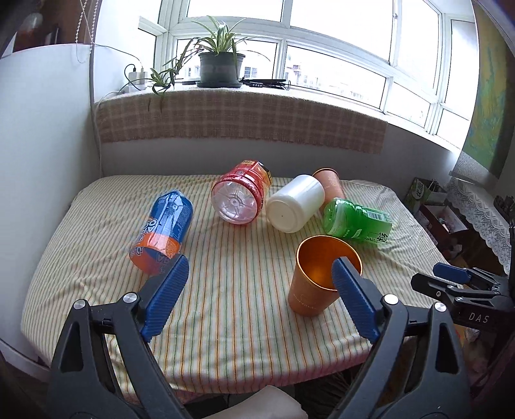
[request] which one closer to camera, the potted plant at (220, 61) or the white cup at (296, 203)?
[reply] The nearer one is the white cup.
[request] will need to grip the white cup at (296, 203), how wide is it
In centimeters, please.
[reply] Close to 6.4 cm.
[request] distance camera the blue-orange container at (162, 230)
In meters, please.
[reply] The depth is 0.225 m.
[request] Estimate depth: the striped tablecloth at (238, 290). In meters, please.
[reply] 0.233 m or so.
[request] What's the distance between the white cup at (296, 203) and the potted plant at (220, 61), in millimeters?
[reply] 474 mm
